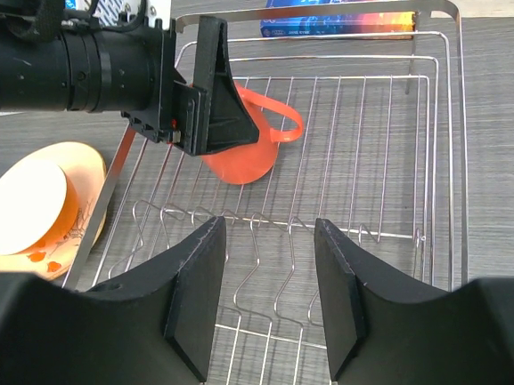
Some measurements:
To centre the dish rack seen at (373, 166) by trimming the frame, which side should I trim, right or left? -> left
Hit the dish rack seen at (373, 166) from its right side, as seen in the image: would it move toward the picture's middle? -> yes
